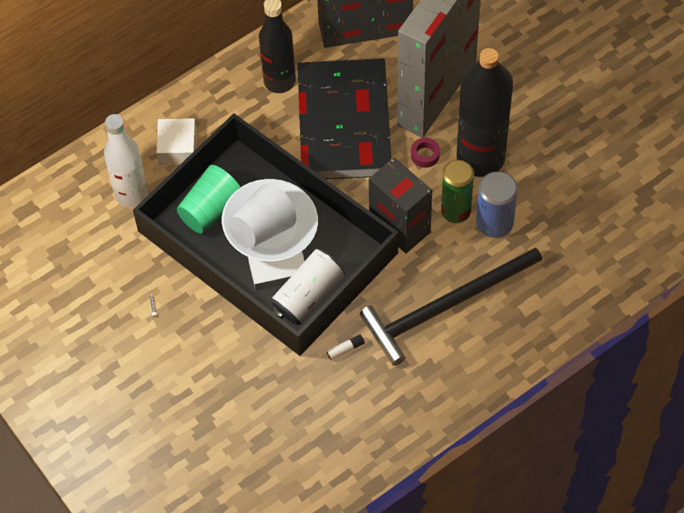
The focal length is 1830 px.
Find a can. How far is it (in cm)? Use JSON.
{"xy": [308, 286], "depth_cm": 306.0}
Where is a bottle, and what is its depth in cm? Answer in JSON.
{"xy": [124, 164], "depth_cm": 311.6}
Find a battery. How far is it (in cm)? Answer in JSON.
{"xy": [345, 347], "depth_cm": 307.6}
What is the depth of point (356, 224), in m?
3.199
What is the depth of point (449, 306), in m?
3.109
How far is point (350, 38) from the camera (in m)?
3.382
